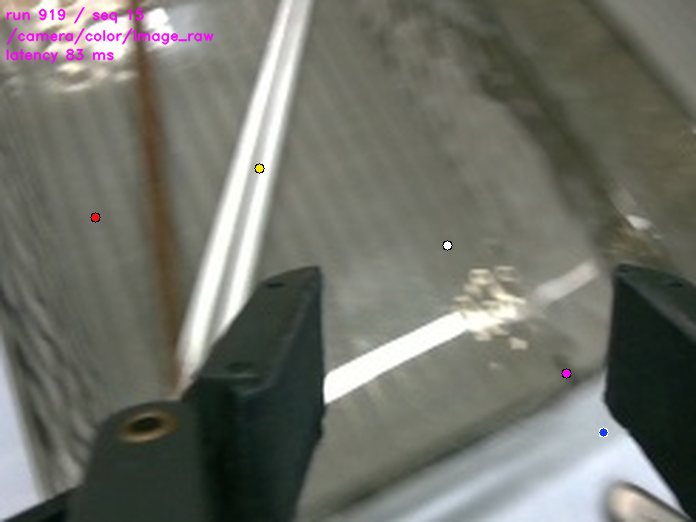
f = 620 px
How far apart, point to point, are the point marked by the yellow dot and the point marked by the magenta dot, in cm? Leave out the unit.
14.0
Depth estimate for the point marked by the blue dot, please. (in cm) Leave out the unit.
21.1
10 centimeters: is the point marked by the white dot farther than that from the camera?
Yes.
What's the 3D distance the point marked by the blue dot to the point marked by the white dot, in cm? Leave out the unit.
9.0
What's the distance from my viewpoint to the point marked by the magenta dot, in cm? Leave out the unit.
21.9
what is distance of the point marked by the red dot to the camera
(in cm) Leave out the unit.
23.4
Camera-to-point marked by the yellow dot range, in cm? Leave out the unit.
24.4
